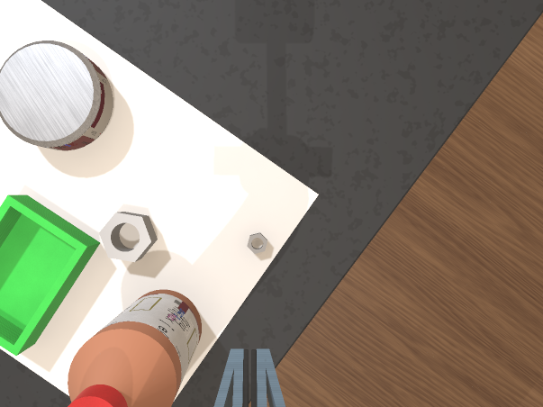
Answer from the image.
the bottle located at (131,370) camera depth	228mm
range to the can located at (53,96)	313mm
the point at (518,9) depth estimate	357mm
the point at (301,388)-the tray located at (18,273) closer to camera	The tray located at (18,273)
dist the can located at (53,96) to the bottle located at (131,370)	220mm
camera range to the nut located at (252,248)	346mm
